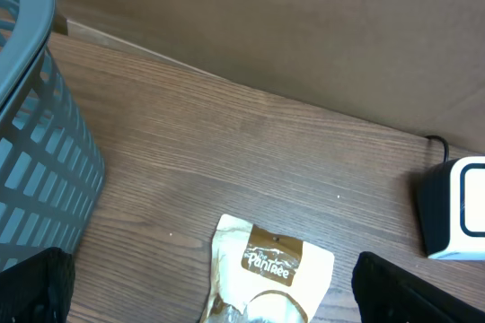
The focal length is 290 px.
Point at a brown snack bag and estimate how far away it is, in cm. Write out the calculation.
Pixel: (272, 269)
Edge pixels: (211, 268), (328, 285)
Span in pixels = sqrt((328 - 211)^2 + (285 - 268)^2) = 118 px
Actual span ≈ 14.8 cm
Distance from the camera = focal length * actual span / span in pixels = 290 * 14.8 / 118 = 36.4 cm
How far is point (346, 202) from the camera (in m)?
0.412
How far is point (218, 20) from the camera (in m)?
0.414
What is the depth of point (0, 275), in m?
0.072
